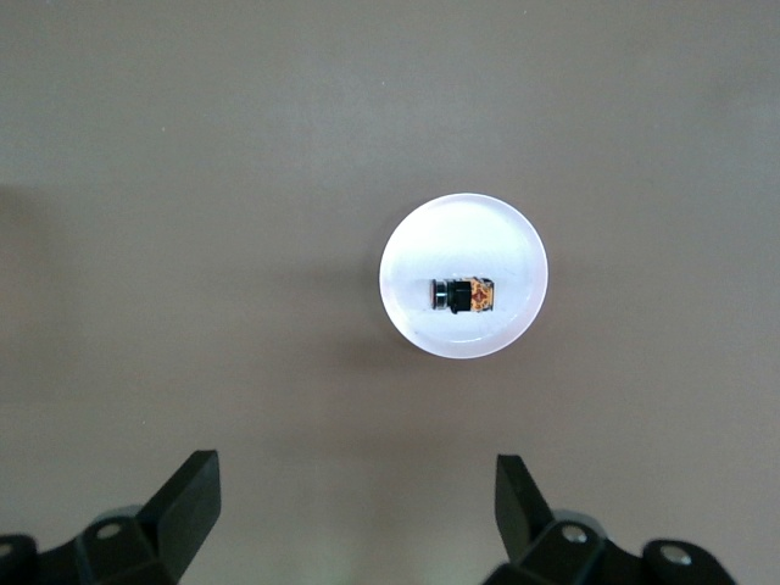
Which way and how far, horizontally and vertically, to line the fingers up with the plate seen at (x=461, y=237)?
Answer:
90 mm to the right / 81 mm up
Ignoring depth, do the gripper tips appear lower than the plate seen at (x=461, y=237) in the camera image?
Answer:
yes
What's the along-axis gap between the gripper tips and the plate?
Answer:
371 mm
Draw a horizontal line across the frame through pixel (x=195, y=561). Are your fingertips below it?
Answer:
no
